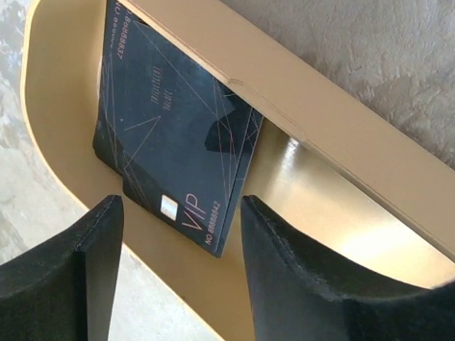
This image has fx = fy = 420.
1. How far should you strafe to line up with the black card at <176, 125>?
Left 0.2 cm
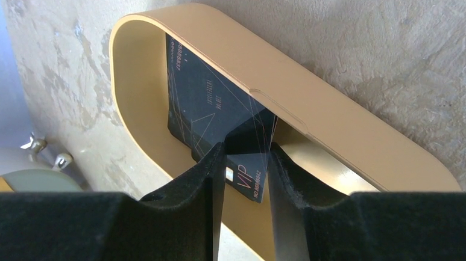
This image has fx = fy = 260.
2. How far should you strafe to line up with the black card at <217, 115>?
Left 1.6 cm
